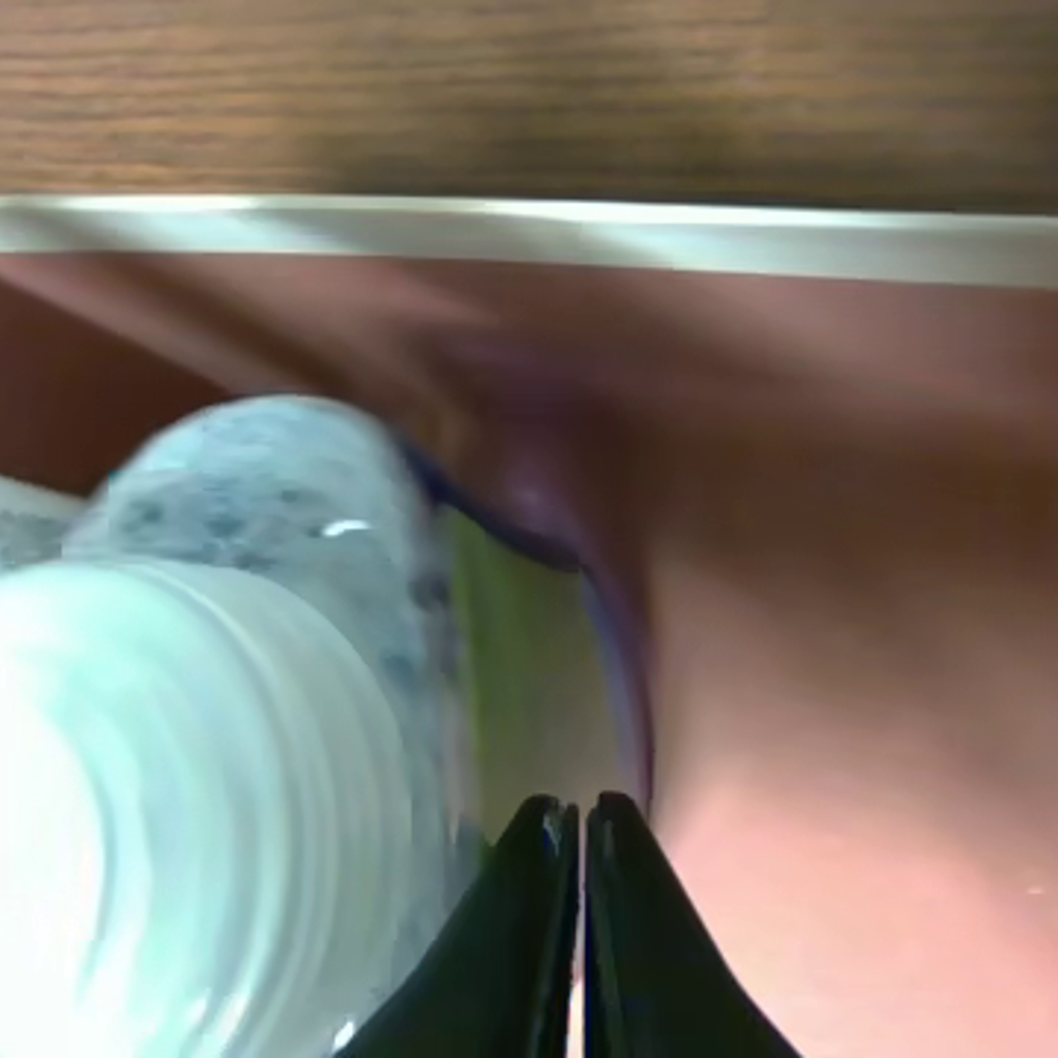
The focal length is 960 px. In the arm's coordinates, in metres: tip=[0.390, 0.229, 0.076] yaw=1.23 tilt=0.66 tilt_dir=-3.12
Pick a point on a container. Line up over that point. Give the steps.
Container: at (665, 239)
Where the gripper would land: (692, 798)
Offset right in the picture ≈ 0.012 m (measured parallel to the ground, though from here the point appears left of the landing spot)
Offset up in the picture ≈ 0.066 m
Picture right, in the arm's axes = (cos(yaw), sin(yaw)) = (cos(1.23), sin(1.23)) = (0.334, 0.942)
Picture up, in the arm's axes = (-sin(yaw), cos(yaw)) = (-0.942, 0.334)
Move = offset right · picture right + offset up · picture up = 0.012 · (0.334, 0.942) + 0.066 · (-0.942, 0.334) = (-0.058, 0.033) m
Goal = tip + move = (0.390, 0.229) + (-0.058, 0.033) = (0.332, 0.262) m
Length of the move = √((-0.058)² + 0.033²) = 0.067 m
Lined up already (within 0.02 m)? 0.067 ≥ 0.02, so no
